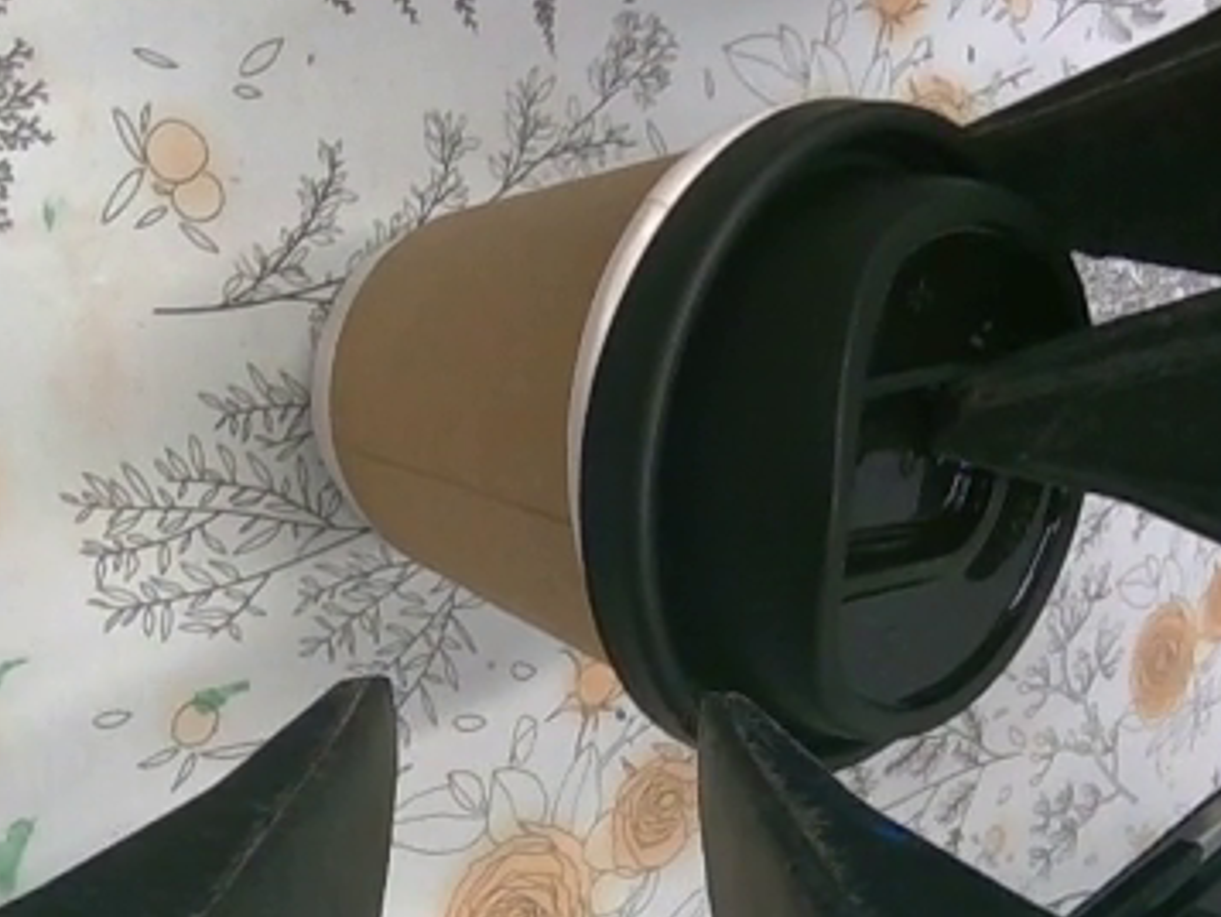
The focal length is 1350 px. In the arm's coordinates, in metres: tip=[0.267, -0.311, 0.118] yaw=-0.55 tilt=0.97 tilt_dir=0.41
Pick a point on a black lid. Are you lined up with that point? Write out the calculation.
Black lid: at (791, 556)
Going straight down, the gripper lands at: (172, 607)
Offset right in the image ≈ 0.020 m
Offset up in the image ≈ 0.018 m
Image right, in the arm's axes = (cos(yaw), sin(yaw)) = (cos(-0.55), sin(-0.55)) = (0.853, -0.523)
Image up, in the arm's axes = (-sin(yaw), cos(yaw)) = (0.523, 0.853)
Move = offset right · image right + offset up · image up = 0.020 · (0.853, -0.523) + 0.018 · (0.523, 0.853) = (0.026, 0.005) m
Goal = tip + move = (0.267, -0.311) + (0.026, 0.005) = (0.293, -0.306) m
Length of the move = √(0.026² + 0.005²) = 0.026 m
Lined up (within 0.02 m)? 0.026 ≥ 0.02, so no
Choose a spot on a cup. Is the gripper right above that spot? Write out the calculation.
Cup: at (637, 402)
Going straight down, the gripper lands at: (172, 607)
Offset right in the image ≈ 0.009 m
Offset up in the image ≈ 0.035 m
Image right, in the arm's axes = (cos(yaw), sin(yaw)) = (cos(-0.55), sin(-0.55)) = (0.853, -0.523)
Image up, in the arm's axes = (-sin(yaw), cos(yaw)) = (0.523, 0.853)
Move = offset right · image right + offset up · image up = 0.009 · (0.853, -0.523) + 0.035 · (0.523, 0.853) = (0.026, 0.025) m
Goal = tip + move = (0.267, -0.311) + (0.026, 0.025) = (0.293, -0.286) m
Length of the move = √(0.026² + 0.025²) = 0.036 m
Lined up (within 0.02 m)? 0.036 ≥ 0.02, so no
